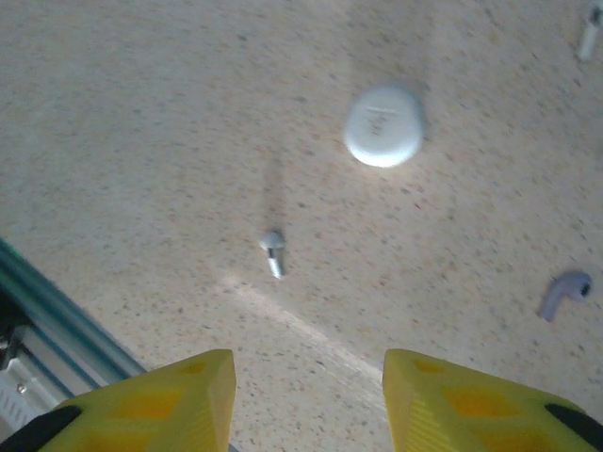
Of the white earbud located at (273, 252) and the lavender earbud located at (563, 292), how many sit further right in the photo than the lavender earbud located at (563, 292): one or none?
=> None.
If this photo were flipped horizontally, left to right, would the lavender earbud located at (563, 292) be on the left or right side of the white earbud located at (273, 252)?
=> Left.
